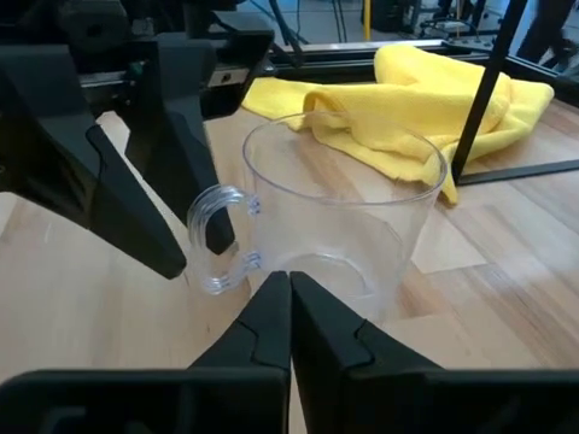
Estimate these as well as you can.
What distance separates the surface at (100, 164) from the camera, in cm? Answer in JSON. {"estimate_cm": 11.8}
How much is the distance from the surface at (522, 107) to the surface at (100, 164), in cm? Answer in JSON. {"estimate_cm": 36.3}
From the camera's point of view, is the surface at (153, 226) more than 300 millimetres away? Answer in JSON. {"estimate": false}
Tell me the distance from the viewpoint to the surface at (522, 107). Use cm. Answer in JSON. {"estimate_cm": 35.8}
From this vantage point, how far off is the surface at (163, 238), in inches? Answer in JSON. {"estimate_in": 4.9}
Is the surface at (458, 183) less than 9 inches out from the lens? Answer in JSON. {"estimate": false}
